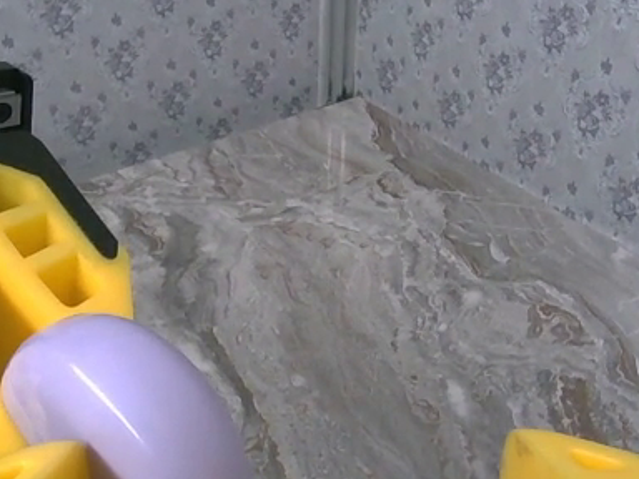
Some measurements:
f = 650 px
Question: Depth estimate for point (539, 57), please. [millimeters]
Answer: 648 mm.

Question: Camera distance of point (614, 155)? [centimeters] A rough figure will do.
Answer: 62 cm.

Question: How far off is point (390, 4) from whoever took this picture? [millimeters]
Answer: 797 mm.

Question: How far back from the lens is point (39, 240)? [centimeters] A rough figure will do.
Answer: 13 cm.

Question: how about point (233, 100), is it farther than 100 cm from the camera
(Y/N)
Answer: N.

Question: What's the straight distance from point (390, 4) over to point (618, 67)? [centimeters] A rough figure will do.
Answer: 31 cm.

